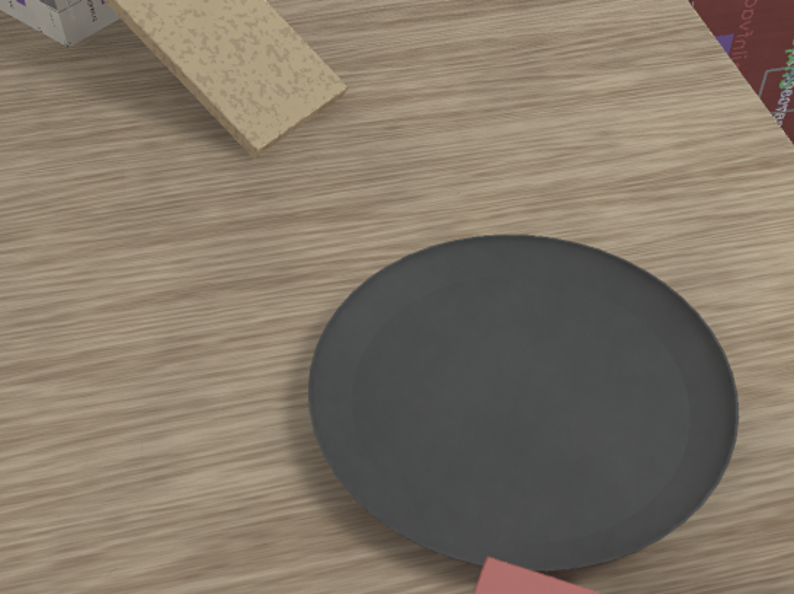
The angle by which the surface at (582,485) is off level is 0°.
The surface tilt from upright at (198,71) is 62°.
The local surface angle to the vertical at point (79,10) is 0°.
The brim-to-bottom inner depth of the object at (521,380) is 1 centimeter.
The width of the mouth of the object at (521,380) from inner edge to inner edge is 16 centimeters.
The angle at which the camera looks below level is 46°.
